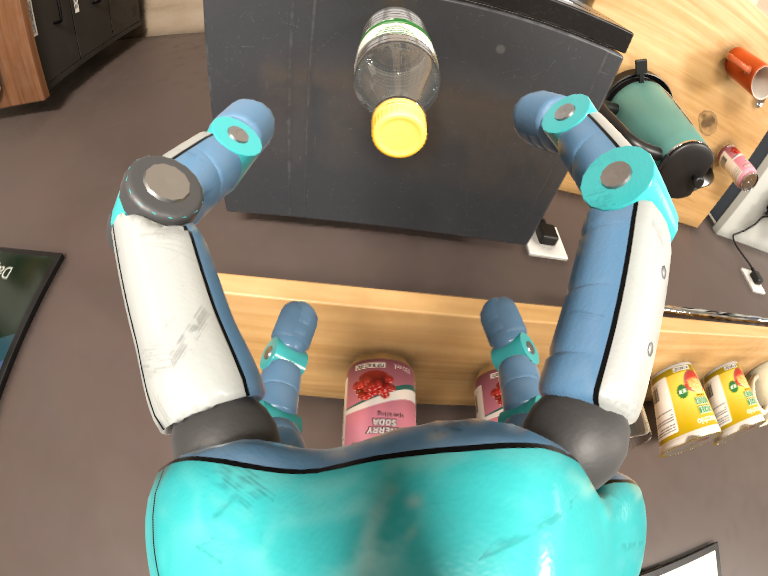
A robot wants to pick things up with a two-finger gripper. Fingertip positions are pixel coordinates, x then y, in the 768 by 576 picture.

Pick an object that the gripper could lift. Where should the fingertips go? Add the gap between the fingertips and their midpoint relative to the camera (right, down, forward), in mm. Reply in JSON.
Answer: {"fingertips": [[355, 113], [440, 110]], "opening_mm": 52, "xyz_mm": [9, -108, 224]}

